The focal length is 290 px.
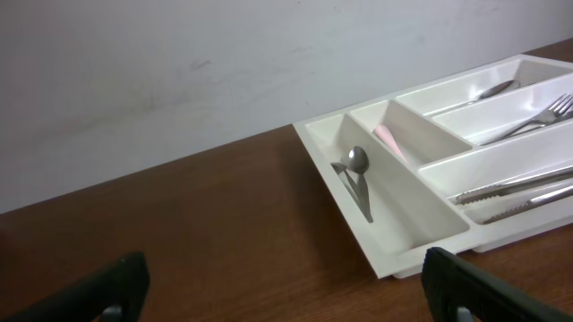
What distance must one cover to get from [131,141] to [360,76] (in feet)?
1.63

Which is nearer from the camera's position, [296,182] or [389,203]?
[389,203]

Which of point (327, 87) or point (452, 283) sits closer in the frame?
point (452, 283)

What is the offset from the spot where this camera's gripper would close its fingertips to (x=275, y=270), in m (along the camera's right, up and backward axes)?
(-0.012, -0.083, -0.216)

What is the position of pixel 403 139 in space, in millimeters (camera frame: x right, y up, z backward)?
(185, 36, -465)

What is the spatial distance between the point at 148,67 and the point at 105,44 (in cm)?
7.6

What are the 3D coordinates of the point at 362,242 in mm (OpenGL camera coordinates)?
(64, -69, -248)

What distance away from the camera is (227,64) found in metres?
0.56

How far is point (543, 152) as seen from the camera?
0.33 meters

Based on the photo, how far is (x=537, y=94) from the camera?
0.42 meters

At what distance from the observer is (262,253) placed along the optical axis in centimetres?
33.8

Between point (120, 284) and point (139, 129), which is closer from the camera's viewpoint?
point (120, 284)

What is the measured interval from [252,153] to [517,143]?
40.5 cm

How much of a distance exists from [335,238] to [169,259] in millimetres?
209

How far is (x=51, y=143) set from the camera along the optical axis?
56.0cm

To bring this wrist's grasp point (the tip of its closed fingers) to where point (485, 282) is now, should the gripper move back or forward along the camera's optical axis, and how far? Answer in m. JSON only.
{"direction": "back", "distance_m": 0.027}

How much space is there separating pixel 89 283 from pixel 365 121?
0.48m

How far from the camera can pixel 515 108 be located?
0.42 meters

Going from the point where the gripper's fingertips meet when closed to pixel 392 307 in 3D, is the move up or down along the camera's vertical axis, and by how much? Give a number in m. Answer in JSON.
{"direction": "down", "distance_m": 0.091}

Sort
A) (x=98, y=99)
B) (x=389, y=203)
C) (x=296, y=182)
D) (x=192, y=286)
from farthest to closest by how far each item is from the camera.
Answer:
1. (x=98, y=99)
2. (x=296, y=182)
3. (x=389, y=203)
4. (x=192, y=286)

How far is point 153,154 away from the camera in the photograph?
0.61 m

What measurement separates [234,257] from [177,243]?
0.10m

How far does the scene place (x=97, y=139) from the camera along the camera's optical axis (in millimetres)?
573

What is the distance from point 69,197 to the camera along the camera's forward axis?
23.51 inches

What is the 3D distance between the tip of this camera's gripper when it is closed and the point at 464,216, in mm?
218

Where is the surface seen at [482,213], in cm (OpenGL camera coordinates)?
(20.7, -5.5, -30.6)

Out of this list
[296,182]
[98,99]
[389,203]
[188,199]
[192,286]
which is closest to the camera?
[192,286]
